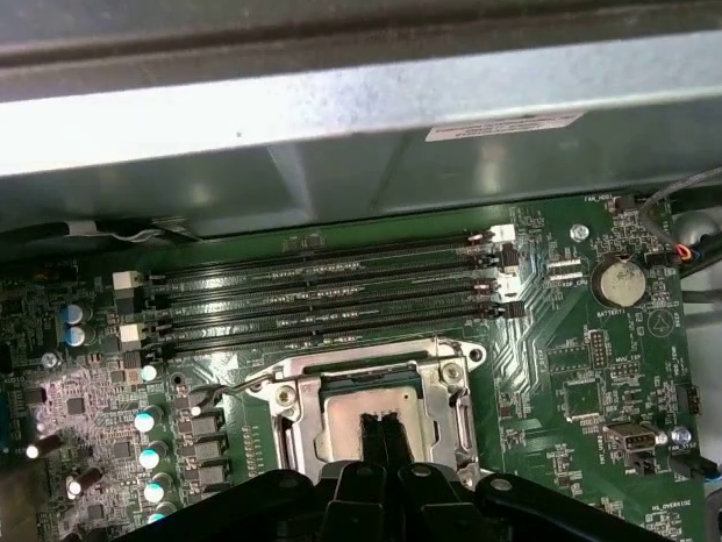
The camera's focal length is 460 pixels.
Q: Which is more close to camera, pixel [567, 397] or pixel [304, 523]?
A. pixel [304, 523]
B. pixel [567, 397]
A: A.
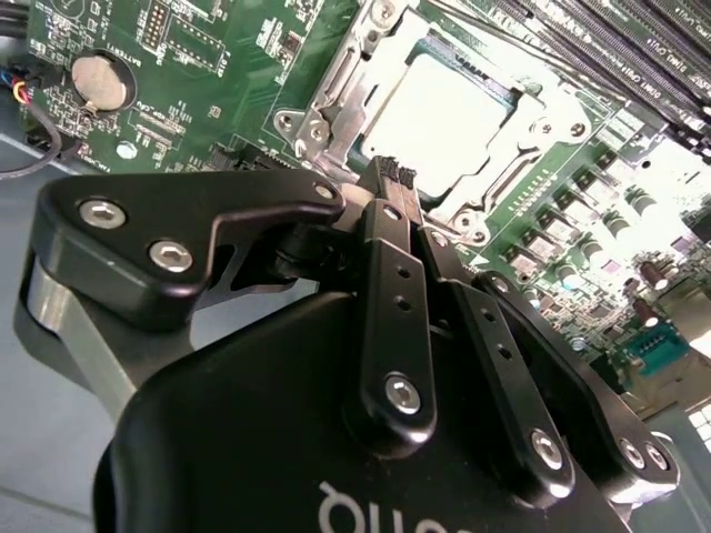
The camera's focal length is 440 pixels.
Q: Which is more close to camera, pixel [342, 192] or pixel [361, 287]?
A. pixel [361, 287]
B. pixel [342, 192]
A: A.
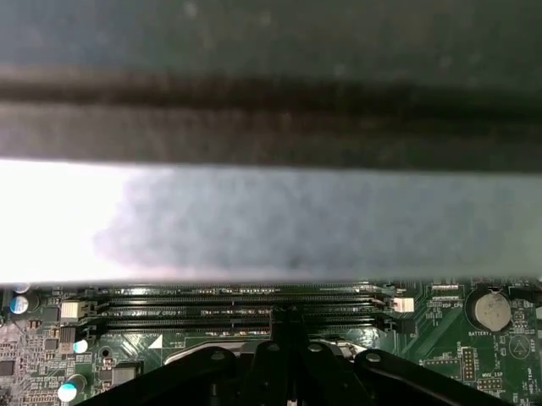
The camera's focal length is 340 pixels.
Q: Which is more close to camera, pixel [414, 372] or pixel [241, 299]?
A. pixel [414, 372]
B. pixel [241, 299]
A: A.
